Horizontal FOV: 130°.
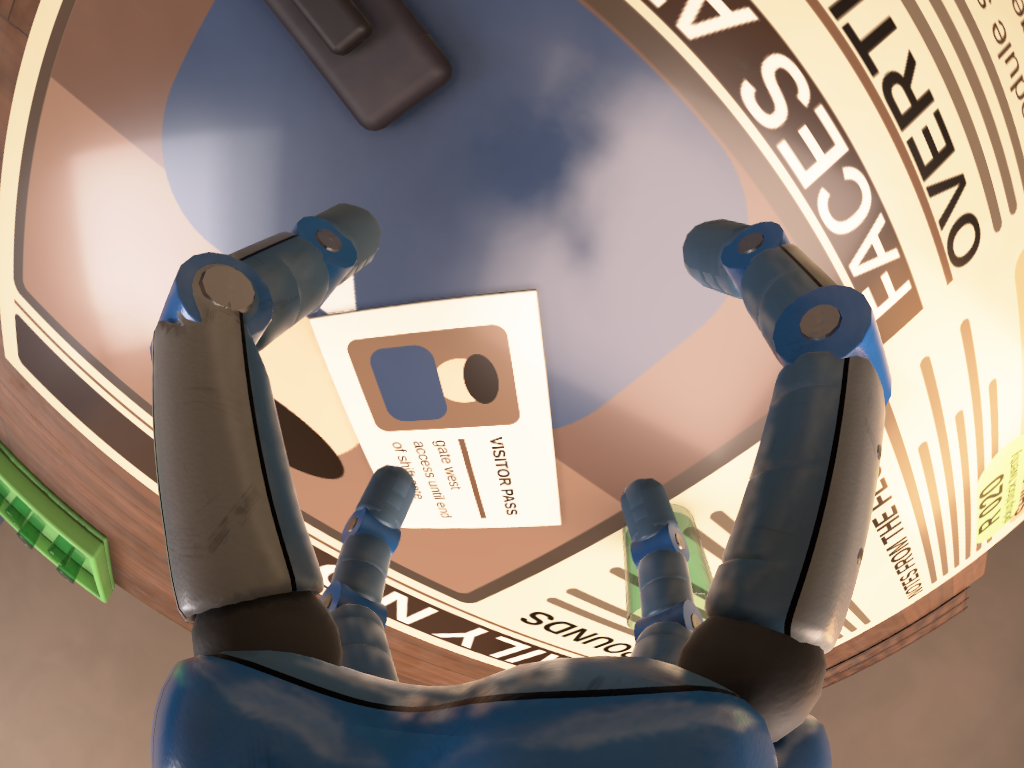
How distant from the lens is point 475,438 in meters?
0.325

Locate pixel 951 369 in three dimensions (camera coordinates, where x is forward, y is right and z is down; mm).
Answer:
(262, 387, -13)

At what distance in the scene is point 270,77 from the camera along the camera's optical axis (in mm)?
185

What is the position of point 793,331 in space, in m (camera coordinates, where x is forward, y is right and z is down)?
(0.061, 0.044, -0.008)

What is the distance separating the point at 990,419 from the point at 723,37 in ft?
1.585

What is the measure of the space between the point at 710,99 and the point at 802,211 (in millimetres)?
87

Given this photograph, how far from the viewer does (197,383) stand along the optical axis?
0.048 meters

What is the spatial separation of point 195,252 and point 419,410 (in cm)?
19.9

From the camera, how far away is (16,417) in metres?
0.399

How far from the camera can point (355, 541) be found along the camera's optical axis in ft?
0.456

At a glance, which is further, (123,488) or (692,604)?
(123,488)

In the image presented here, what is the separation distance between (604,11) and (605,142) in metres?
0.071

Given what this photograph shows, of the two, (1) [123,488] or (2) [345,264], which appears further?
(1) [123,488]

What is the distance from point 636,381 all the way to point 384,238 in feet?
0.600

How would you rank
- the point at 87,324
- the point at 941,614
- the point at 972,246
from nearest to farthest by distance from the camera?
the point at 972,246
the point at 87,324
the point at 941,614

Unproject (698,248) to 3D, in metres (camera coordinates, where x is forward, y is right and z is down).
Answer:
(0.100, 0.045, -0.033)

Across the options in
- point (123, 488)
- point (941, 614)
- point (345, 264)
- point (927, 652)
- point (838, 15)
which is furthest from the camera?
point (927, 652)

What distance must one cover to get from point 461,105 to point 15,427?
2.818 ft

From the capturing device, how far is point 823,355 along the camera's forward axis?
0.053 metres

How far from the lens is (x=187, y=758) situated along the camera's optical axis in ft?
0.071

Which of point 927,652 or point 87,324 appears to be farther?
point 927,652

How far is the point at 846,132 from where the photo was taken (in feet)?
0.592

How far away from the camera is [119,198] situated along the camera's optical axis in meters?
0.221
